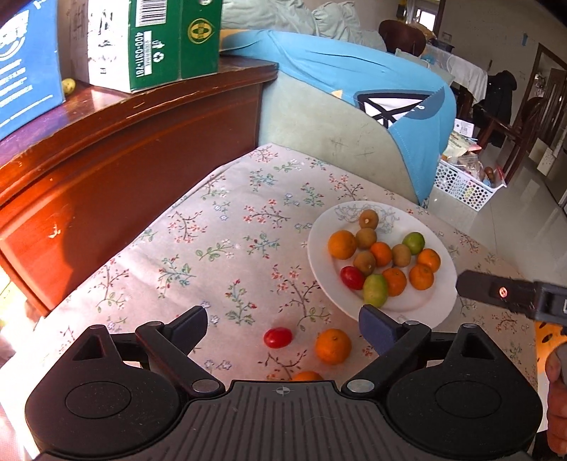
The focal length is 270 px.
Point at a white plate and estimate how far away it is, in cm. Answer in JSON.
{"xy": [430, 306], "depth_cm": 26.9}
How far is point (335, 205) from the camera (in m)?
0.357
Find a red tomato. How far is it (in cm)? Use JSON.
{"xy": [276, 338], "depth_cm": 22.8}
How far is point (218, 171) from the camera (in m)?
0.399
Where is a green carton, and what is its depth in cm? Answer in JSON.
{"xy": [134, 45], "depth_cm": 16.3}
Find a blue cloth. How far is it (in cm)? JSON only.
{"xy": [329, 64], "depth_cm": 33.4}
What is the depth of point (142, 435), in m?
0.038
